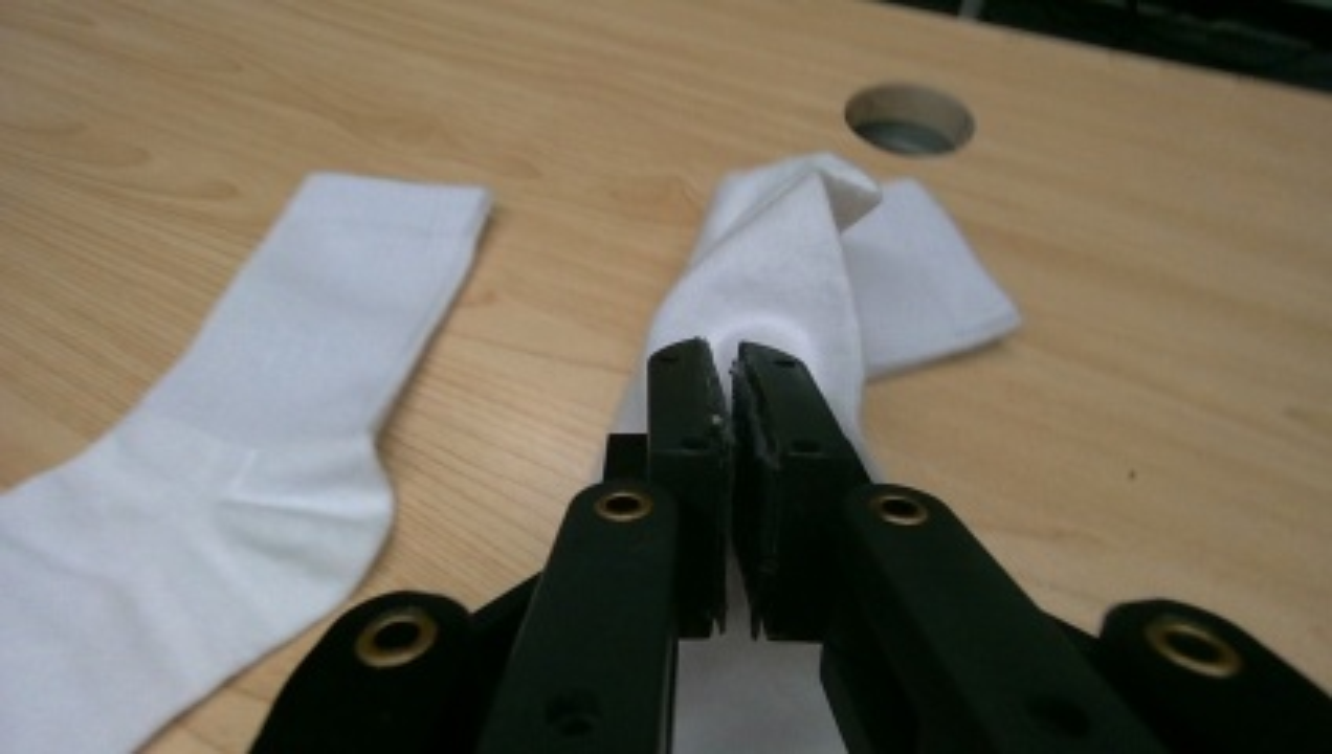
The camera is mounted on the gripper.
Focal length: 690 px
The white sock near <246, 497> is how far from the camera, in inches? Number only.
6.8
